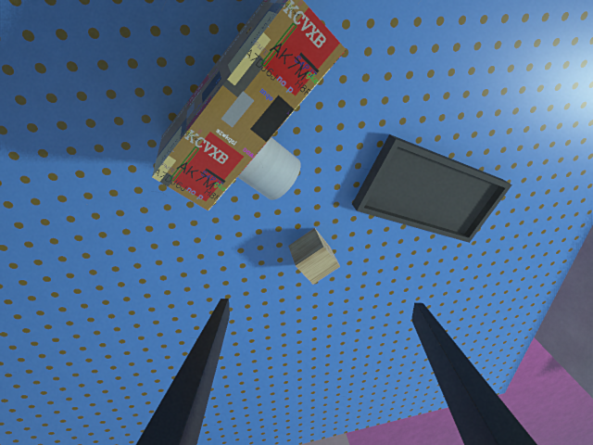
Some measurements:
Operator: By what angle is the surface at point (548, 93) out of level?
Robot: 0 degrees
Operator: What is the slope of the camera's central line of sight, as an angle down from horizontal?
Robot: 55 degrees
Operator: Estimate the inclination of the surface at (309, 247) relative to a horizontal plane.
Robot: 90 degrees
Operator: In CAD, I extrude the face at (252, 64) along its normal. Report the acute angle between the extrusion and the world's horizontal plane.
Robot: 90 degrees
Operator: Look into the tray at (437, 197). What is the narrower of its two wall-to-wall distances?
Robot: 0.06 m
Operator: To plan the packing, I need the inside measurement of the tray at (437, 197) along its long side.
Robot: 0.14 m
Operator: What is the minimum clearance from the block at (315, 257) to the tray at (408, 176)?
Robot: 0.04 m
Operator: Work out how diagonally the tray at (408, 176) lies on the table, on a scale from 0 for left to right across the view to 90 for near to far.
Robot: 23 degrees
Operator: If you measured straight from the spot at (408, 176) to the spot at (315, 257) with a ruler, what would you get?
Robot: 0.11 m
